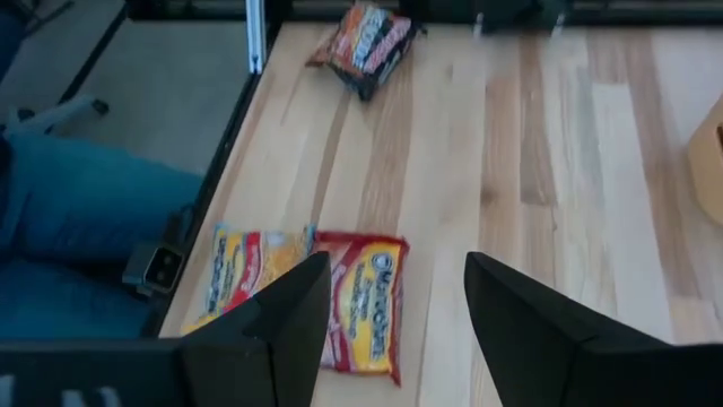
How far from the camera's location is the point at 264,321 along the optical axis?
0.065 meters

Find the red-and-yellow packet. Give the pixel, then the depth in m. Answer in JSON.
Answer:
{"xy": [362, 300], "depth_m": 0.335}

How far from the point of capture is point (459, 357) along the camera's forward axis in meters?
0.339

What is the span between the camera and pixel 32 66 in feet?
6.153

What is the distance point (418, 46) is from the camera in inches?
20.98

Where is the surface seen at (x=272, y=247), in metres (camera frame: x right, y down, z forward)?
(-0.094, 0.041, 0.369)

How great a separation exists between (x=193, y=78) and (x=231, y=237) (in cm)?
160.3

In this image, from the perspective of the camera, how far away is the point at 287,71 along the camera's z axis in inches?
21.28

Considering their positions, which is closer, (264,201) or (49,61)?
(264,201)

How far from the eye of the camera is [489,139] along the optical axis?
446 mm

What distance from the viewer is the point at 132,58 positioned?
71.65 inches

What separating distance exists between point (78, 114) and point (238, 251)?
71.63 inches

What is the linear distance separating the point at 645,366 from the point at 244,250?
358 millimetres

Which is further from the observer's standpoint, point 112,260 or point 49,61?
point 49,61

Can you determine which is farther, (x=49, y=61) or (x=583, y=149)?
(x=49, y=61)

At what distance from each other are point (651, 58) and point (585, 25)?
0.313ft

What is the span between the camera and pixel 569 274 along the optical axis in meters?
0.363

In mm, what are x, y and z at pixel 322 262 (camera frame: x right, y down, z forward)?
(-11, 15, 97)
